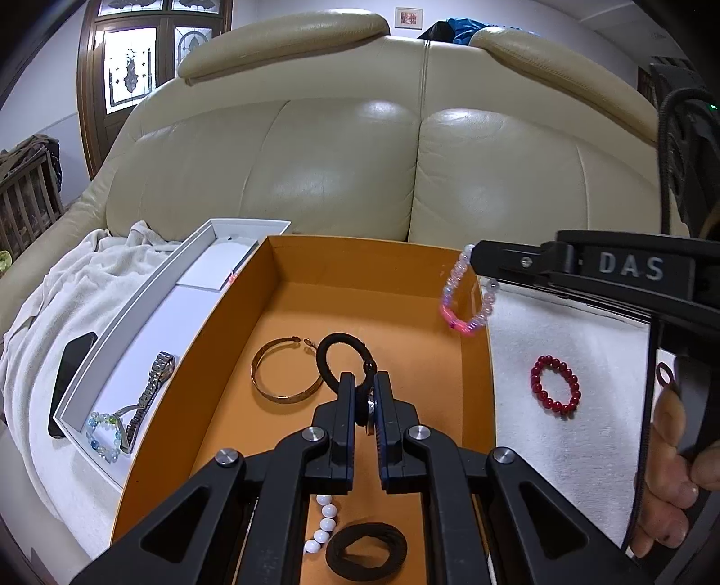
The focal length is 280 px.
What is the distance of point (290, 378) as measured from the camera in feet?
0.69

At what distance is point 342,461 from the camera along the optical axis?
0.07 m

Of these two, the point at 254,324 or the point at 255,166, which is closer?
the point at 254,324

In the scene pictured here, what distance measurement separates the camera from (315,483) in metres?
0.07

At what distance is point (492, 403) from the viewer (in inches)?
5.31

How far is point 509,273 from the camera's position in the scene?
0.11 m

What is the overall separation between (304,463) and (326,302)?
0.21 meters

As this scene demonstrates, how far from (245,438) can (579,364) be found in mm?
325

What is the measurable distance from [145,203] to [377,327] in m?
0.51

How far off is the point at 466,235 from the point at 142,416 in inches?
15.95

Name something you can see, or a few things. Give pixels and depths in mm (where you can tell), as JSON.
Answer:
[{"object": "white bead string", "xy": [322, 524]}, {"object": "black scrunchie", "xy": [367, 549]}, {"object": "dark phone", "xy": [69, 378]}, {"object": "white tray", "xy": [134, 333], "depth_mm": 232}, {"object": "blue-green bead bracelet", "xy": [104, 434]}, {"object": "red bead bracelet", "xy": [555, 383]}]

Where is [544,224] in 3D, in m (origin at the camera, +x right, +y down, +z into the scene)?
(0.238, -0.108, 0.287)

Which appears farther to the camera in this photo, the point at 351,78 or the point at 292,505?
the point at 351,78

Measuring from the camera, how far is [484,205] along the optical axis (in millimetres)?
313

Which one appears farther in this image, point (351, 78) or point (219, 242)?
point (351, 78)

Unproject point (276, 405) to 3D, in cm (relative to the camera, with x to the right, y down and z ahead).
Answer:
(-6.3, 7.3, 19.4)

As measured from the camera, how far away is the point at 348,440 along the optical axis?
0.08 meters

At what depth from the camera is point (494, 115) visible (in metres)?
0.31
